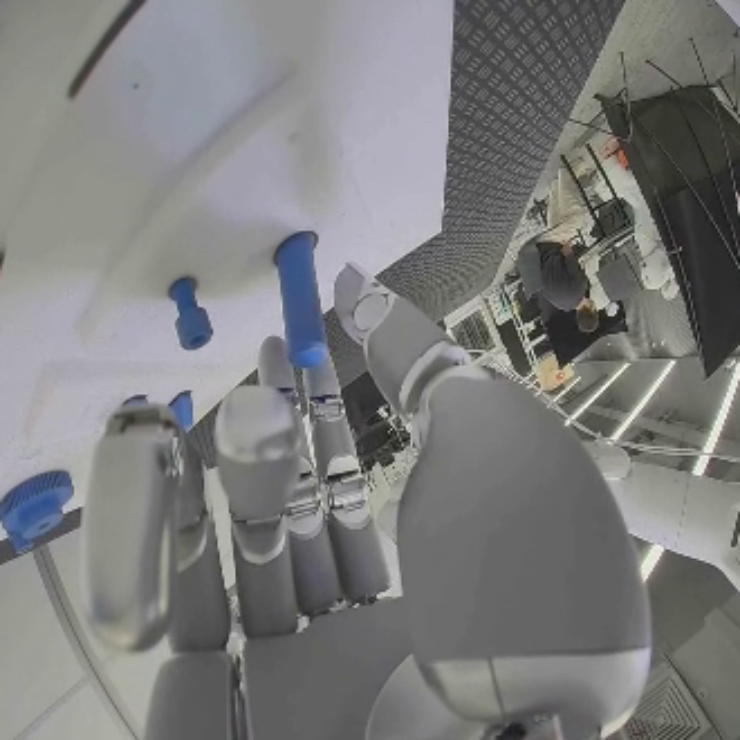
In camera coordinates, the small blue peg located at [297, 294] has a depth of 4.7 in.
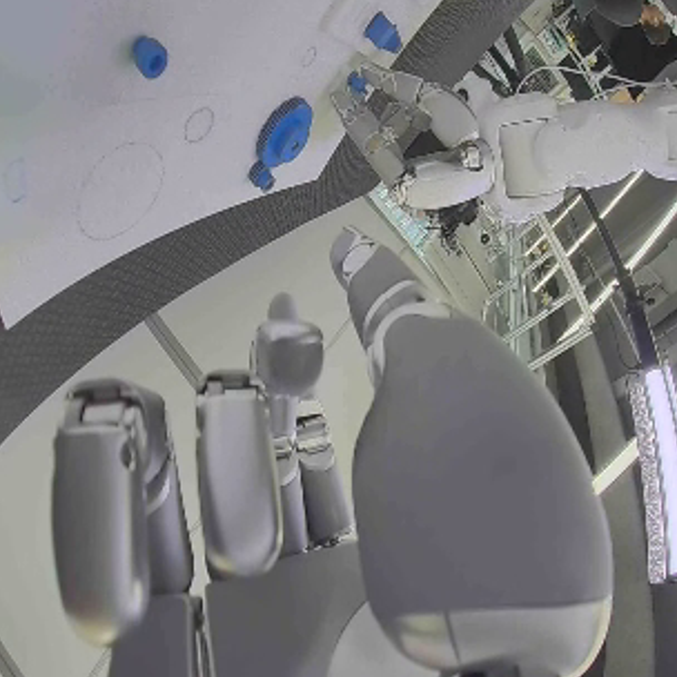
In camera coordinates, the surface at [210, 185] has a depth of 9.7 in.
